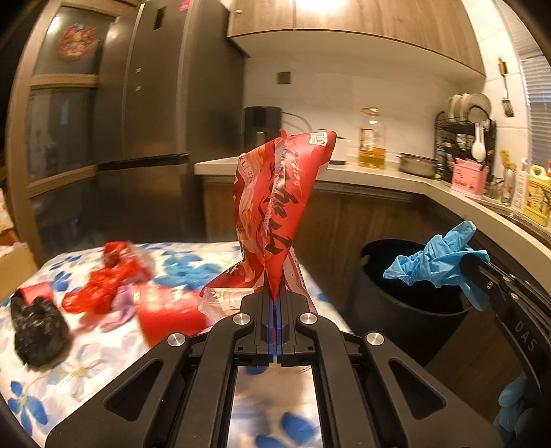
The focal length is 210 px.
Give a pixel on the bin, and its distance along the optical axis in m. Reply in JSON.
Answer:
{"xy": [406, 310], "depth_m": 0.198}

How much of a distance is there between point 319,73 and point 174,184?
1097 millimetres

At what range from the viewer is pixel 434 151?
1.054 metres

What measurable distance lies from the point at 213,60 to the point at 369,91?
0.939 metres

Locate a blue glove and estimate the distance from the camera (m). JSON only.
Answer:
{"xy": [188, 269], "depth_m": 0.352}

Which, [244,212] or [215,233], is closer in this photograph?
[244,212]

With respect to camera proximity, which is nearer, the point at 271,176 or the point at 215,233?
the point at 271,176

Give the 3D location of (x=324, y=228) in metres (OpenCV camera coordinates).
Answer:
(0.208, 0.012, 0.853)

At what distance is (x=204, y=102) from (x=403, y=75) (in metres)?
1.244

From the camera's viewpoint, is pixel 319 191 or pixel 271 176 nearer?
pixel 271 176

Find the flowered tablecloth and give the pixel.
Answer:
(69,372)

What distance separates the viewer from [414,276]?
153 mm

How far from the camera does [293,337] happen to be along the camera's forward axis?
7.3cm

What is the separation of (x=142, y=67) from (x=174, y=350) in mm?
1105

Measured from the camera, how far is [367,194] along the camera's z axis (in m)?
0.767

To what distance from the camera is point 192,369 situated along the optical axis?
6.1 centimetres

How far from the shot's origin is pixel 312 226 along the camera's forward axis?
862mm

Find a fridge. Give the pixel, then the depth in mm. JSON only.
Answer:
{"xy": [155, 103], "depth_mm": 685}

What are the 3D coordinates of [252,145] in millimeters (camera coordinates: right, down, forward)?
(-115, -421, 1063)

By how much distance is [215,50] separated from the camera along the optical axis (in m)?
0.772

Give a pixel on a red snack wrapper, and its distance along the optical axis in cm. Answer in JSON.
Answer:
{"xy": [279, 196], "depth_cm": 10.4}

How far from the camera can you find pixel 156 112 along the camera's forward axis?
2.292 ft

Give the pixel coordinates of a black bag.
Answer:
(36, 331)
